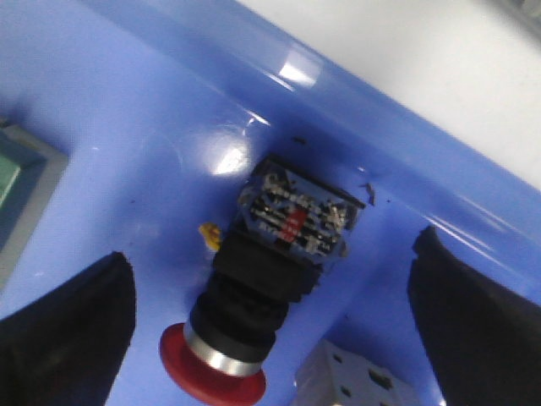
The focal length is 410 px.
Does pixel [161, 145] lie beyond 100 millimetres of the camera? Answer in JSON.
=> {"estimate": true}
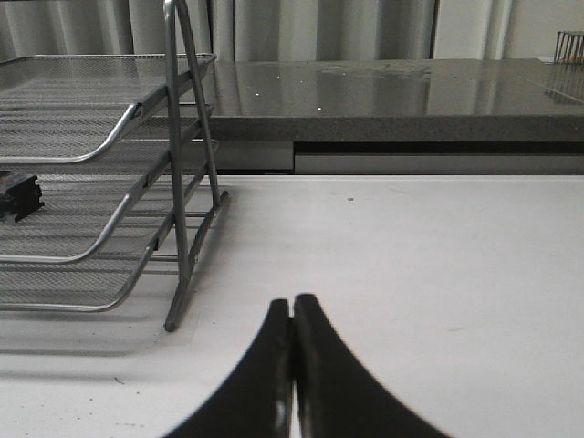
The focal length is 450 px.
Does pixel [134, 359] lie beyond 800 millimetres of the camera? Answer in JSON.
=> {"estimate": false}
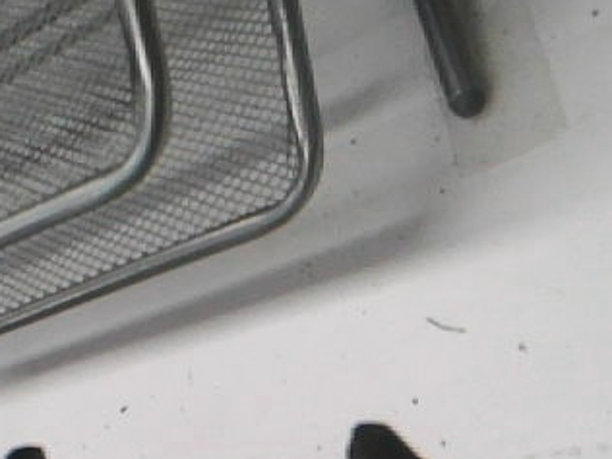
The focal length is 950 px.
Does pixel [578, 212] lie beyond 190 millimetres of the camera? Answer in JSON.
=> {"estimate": true}
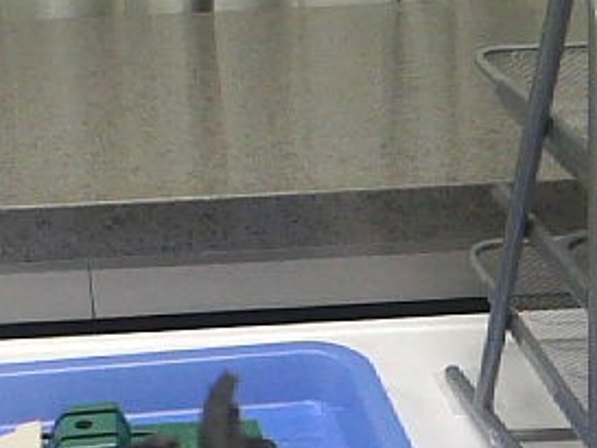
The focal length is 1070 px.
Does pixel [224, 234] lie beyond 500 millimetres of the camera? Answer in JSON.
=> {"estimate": true}
